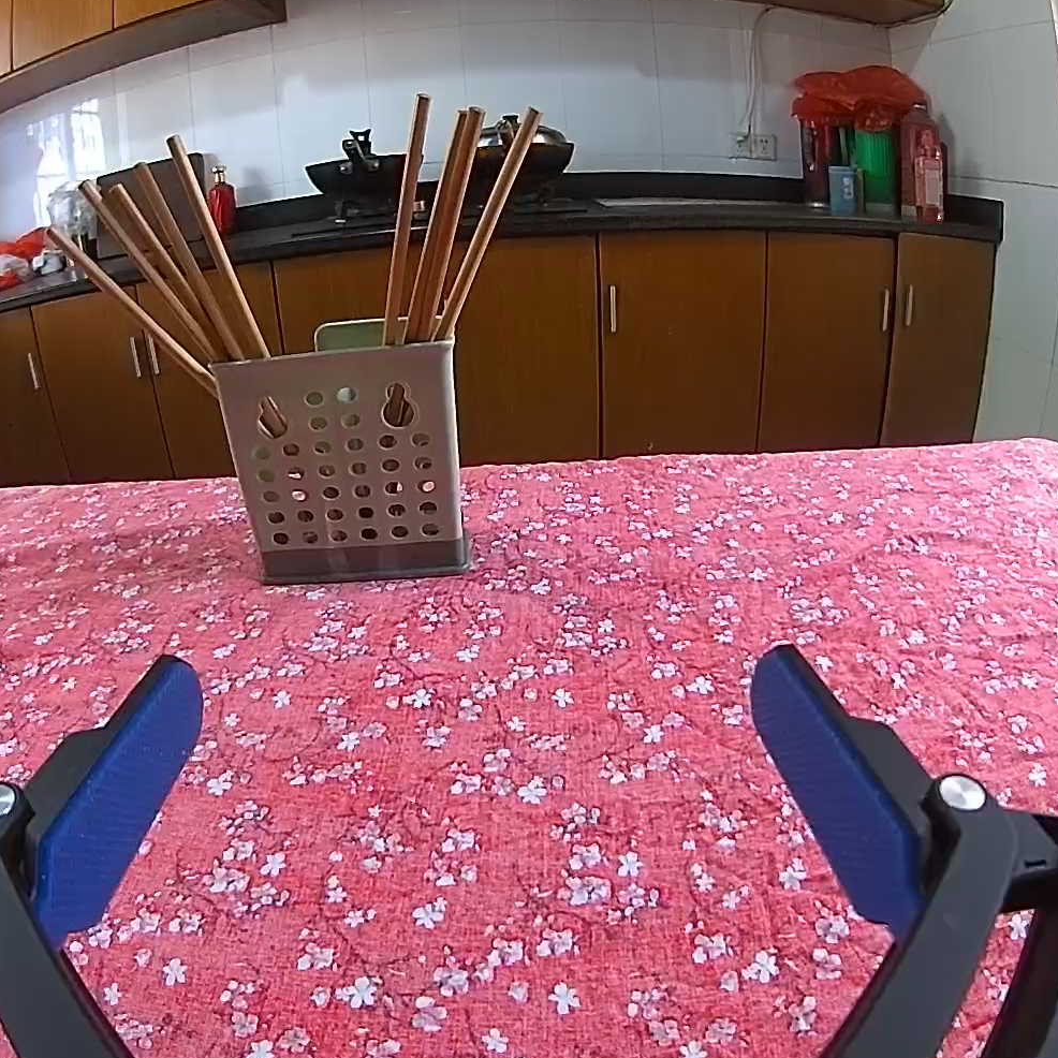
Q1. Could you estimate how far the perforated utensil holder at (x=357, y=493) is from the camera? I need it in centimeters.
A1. 36.9

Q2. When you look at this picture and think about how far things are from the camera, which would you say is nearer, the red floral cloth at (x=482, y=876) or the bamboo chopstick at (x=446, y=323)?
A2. red floral cloth

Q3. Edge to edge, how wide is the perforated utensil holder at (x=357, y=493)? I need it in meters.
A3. 0.125

